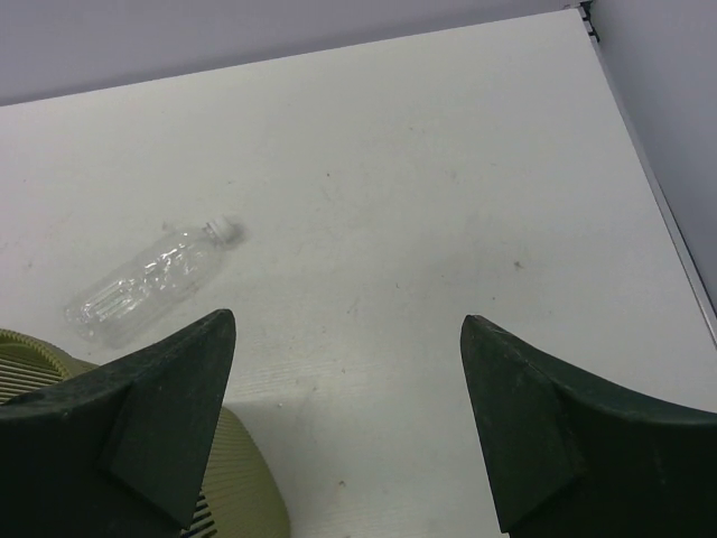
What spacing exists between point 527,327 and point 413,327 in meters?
0.13

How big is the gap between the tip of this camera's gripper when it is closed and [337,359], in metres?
0.36

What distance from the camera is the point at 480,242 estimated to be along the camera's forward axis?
532 millimetres

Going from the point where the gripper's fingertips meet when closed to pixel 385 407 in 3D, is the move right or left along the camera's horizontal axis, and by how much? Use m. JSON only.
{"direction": "right", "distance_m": 0.035}

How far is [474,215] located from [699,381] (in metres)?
0.29

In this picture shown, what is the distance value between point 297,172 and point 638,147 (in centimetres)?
44.2

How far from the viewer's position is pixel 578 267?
51.0cm

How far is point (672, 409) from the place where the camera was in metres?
0.07

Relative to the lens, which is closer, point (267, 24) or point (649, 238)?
point (649, 238)

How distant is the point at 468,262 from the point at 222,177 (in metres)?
0.35

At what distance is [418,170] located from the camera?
574 mm

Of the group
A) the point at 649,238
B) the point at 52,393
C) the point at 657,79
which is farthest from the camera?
the point at 657,79

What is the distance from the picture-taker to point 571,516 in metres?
0.08

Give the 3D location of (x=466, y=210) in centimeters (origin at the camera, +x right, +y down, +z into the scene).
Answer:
(13.7, -7.1, 54.8)

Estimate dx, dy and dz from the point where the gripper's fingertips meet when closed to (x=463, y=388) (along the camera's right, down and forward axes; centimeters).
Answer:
(11.9, 11.2, 32.8)

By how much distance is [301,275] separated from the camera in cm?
54.1

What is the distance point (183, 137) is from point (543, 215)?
0.50 metres

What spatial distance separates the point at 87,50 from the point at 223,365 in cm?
68.0

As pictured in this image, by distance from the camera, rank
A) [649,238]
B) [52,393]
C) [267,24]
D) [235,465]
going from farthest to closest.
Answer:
[267,24]
[649,238]
[235,465]
[52,393]

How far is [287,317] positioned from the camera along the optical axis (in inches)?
20.64

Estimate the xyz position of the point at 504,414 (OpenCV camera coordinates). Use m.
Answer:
(0.036, 0.036, 0.107)

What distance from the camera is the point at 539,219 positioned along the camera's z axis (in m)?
0.53

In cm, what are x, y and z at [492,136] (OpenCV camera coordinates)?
(18.0, -17.3, 58.1)

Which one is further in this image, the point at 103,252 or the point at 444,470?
the point at 103,252

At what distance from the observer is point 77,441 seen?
6.3cm

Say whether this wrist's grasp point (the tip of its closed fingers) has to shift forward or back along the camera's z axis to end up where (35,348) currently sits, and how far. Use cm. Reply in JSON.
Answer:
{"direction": "forward", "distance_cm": 7.5}

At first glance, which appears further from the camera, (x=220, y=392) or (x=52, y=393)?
(x=220, y=392)
